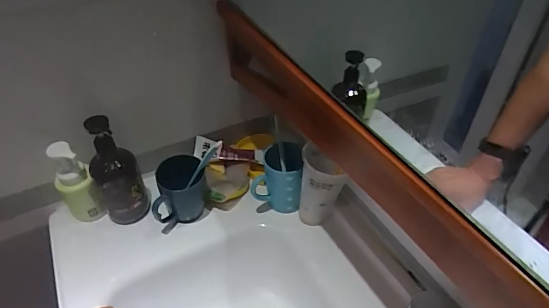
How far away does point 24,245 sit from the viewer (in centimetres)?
70.1

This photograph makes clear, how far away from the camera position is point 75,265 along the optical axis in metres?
0.711

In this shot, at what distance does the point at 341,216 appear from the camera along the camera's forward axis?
69.7 cm

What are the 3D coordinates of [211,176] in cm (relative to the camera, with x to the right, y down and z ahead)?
(-13.0, 4.6, 79.2)

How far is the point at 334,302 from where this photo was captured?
26.61 inches

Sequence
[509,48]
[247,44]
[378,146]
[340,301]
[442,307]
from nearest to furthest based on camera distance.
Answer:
1. [378,146]
2. [442,307]
3. [247,44]
4. [340,301]
5. [509,48]

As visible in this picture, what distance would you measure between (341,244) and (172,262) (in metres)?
0.318

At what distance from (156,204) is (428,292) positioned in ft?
1.425

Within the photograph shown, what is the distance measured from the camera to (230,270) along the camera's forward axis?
716 mm

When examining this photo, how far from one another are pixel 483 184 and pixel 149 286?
0.639 metres

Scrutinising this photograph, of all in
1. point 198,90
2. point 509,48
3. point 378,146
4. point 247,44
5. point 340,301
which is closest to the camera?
point 378,146

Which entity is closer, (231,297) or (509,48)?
(231,297)

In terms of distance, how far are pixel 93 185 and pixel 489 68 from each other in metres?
1.548

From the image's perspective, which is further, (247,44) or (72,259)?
(72,259)

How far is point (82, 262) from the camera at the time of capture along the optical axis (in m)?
0.713

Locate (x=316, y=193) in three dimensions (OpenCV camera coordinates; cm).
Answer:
(6.9, 6.4, 62.8)

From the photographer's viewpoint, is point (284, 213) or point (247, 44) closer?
point (247, 44)

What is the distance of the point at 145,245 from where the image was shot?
2.329ft

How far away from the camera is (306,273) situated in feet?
2.295

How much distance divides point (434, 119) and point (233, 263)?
69.2cm

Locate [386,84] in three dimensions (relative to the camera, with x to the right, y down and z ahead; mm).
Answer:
(253, -158, 873)

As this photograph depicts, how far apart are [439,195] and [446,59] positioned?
0.786 m

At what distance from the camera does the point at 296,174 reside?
2.117 feet
